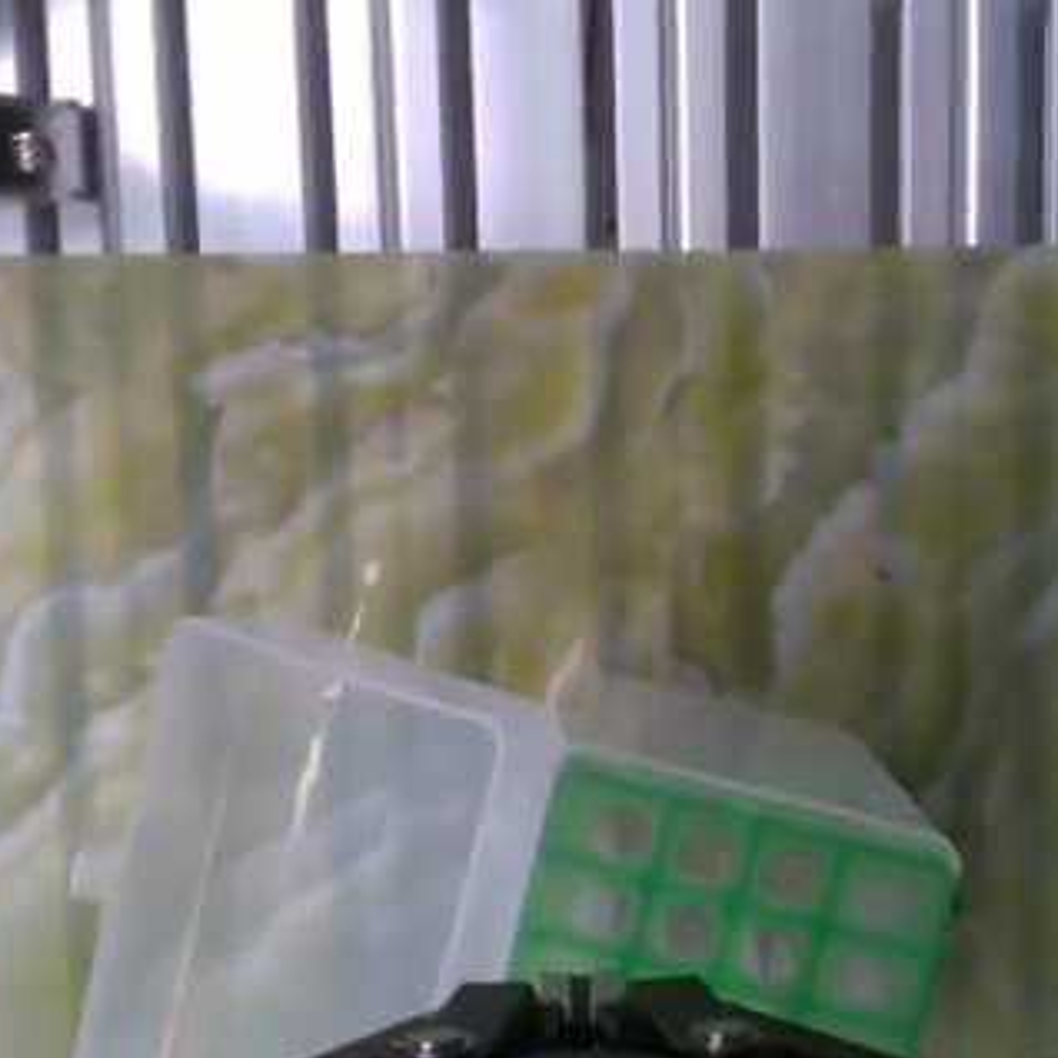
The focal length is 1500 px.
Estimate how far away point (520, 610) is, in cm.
43.1
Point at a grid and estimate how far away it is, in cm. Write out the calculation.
Pixel: (743, 893)
Endpoints: (536, 862), (939, 949)
Apparent size = sqrt((939 - 536)^2 + (949 - 862)^2) = 412 px
Real size ≈ 8.2 cm
Distance = focal length * real size / apparent size = 1500 * 8.2 / 412 = 29.9 cm
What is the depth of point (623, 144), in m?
0.42
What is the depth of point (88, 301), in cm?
42.8
